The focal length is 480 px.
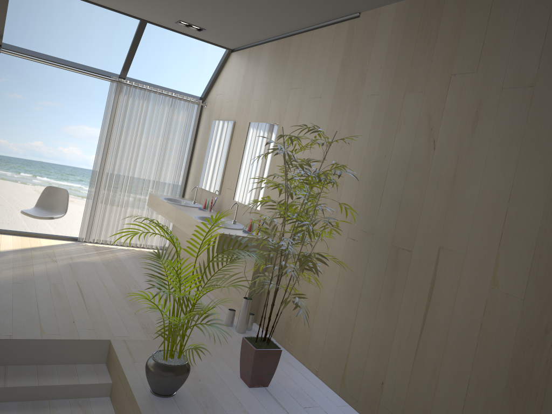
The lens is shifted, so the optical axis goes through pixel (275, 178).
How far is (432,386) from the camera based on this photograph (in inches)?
102

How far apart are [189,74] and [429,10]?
13807mm

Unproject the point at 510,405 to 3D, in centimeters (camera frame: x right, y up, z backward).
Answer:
(109, -105, -222)

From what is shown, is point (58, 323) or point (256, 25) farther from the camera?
point (256, 25)

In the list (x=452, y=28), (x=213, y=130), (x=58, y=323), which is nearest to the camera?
(x=452, y=28)

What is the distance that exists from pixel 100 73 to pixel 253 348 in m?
4.22

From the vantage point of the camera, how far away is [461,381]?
2.46 m

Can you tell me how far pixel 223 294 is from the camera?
4.70 m

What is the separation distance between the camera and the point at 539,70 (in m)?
2.38

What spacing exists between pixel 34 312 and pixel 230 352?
1.47 m

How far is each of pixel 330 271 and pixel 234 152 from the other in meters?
2.28

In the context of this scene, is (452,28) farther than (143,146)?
No

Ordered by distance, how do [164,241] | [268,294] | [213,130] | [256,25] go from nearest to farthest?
1. [268,294]
2. [256,25]
3. [213,130]
4. [164,241]

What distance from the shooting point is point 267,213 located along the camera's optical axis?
450 centimetres

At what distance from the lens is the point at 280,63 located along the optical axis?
4.80m

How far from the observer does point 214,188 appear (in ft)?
18.5

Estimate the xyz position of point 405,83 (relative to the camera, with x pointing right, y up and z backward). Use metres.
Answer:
(0.87, 0.63, -3.20)

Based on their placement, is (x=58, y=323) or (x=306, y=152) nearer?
(x=58, y=323)

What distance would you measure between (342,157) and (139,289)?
240 centimetres

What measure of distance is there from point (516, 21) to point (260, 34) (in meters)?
2.92

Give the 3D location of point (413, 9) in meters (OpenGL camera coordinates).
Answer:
(0.94, 1.15, -3.26)

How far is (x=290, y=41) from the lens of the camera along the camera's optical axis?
185 inches

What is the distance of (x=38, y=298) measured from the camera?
380 centimetres
